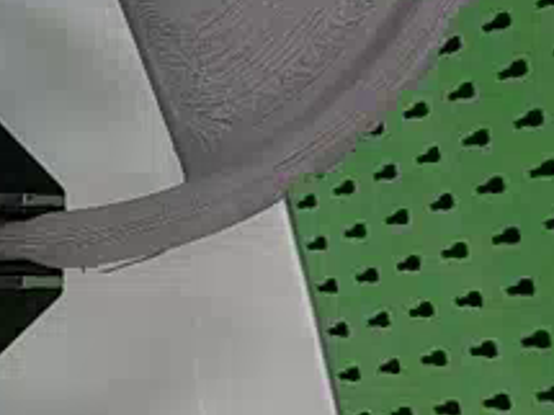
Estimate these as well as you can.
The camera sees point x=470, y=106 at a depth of 54.9 centimetres.
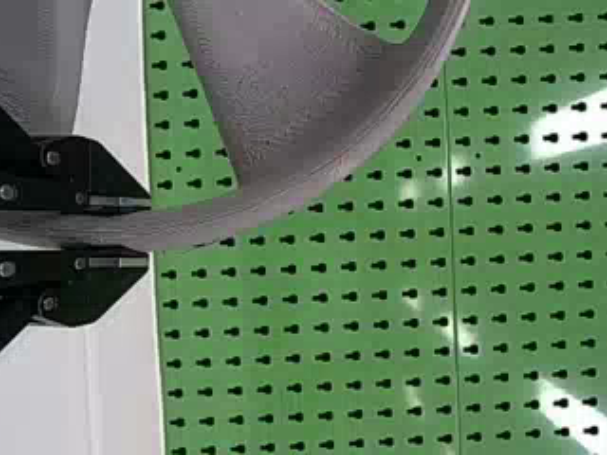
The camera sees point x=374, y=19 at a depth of 68.8 centimetres.
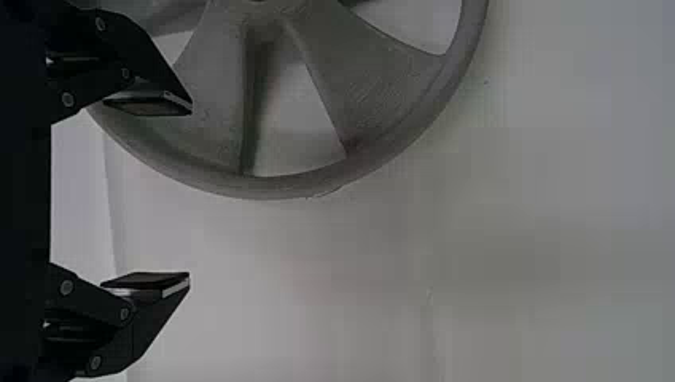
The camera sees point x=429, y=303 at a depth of 26.1 centimetres.
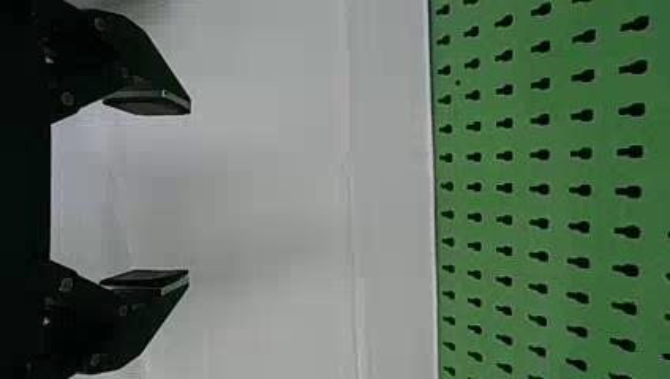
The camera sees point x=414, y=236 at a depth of 58.6 centimetres.
